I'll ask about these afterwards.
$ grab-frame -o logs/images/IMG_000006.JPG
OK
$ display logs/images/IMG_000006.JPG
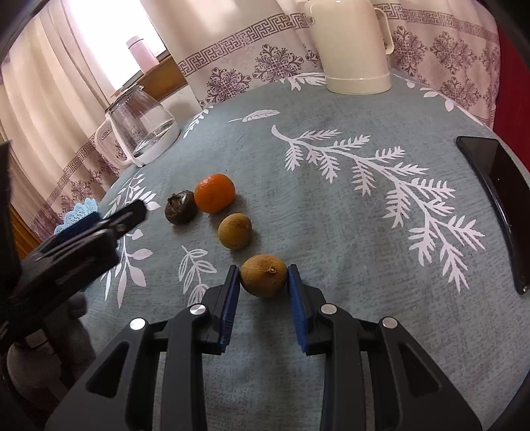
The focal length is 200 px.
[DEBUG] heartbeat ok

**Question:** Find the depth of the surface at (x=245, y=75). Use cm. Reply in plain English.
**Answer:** It's about 47.0 centimeters away.

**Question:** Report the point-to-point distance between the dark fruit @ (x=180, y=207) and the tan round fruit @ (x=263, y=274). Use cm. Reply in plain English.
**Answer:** 13.0 centimeters

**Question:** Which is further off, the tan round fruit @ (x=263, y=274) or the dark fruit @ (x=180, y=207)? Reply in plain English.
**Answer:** The dark fruit, it's more distant.

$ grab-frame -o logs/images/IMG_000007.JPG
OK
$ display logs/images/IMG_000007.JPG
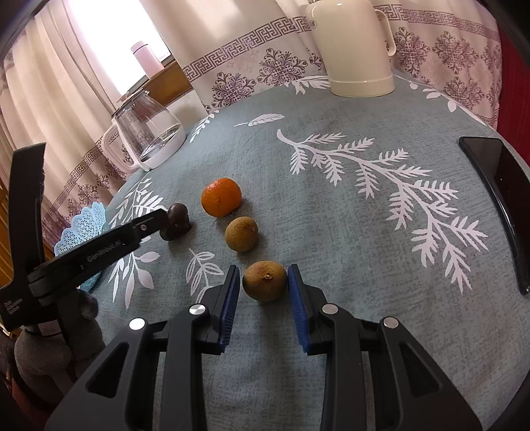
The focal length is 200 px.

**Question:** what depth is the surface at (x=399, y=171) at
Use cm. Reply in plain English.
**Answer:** Roughly 14.6 centimeters from the viewpoint.

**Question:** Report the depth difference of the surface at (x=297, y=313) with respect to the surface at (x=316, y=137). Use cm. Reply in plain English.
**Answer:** Around -13.9 centimeters, I think.

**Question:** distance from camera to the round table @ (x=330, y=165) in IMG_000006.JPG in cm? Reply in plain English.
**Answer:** About 17.7 centimeters.

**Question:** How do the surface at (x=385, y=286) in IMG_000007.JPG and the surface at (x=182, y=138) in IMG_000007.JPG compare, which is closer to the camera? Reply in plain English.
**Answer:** The surface at (x=385, y=286) in IMG_000007.JPG is the nearer one.

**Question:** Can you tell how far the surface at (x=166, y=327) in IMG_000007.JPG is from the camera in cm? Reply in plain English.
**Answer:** About 6.9 centimeters from the camera.

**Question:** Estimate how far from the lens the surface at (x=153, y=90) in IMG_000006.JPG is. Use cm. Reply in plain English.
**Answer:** It's about 50.8 centimeters away.

